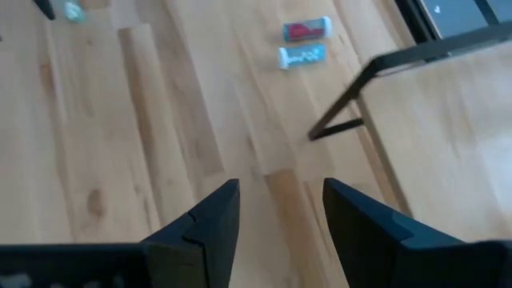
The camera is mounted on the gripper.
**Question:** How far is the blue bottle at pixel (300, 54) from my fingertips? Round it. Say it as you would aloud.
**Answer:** Twenty-eight centimetres

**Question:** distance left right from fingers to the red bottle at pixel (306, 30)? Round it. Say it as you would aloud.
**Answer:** Right: five centimetres

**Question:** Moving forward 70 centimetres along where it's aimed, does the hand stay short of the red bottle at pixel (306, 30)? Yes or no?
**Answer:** No

